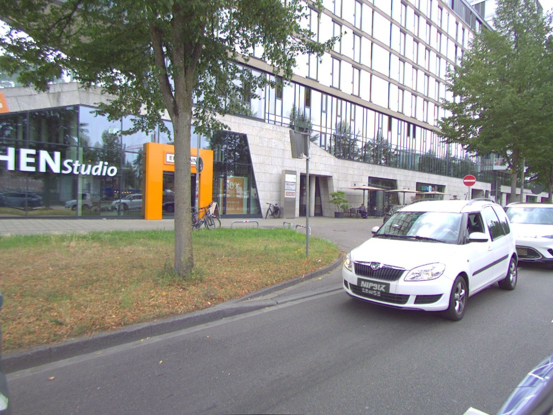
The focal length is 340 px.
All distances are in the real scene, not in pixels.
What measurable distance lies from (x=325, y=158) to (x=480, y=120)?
12.4 m

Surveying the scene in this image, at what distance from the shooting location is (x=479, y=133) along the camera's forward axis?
857 inches

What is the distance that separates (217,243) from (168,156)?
420 inches

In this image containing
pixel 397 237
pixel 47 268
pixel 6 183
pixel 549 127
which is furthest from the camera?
pixel 549 127

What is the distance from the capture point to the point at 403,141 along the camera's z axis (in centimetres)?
3786

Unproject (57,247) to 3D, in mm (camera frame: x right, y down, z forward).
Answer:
(-5374, 949, 8216)

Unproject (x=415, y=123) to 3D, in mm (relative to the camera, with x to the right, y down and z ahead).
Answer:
(15875, -9158, 39656)

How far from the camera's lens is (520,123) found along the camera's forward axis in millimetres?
16990

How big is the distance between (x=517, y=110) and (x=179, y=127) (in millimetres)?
17316

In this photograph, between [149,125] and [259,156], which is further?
[259,156]

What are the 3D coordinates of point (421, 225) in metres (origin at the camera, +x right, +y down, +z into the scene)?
(2.99, 0.36, 7.21)

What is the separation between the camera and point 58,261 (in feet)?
21.6

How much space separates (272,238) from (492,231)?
7.34 meters

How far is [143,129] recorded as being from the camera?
866 cm

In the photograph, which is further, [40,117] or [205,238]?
[40,117]

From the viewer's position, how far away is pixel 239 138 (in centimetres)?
3592

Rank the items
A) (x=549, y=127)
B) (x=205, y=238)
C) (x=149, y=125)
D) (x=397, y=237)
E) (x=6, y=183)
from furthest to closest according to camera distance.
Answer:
(x=549, y=127) > (x=6, y=183) > (x=205, y=238) > (x=149, y=125) > (x=397, y=237)

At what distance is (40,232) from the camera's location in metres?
9.91

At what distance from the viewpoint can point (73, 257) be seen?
7104 mm

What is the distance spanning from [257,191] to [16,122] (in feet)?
61.6

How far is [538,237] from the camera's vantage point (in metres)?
8.41

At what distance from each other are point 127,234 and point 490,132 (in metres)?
19.3

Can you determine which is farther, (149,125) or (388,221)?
(149,125)
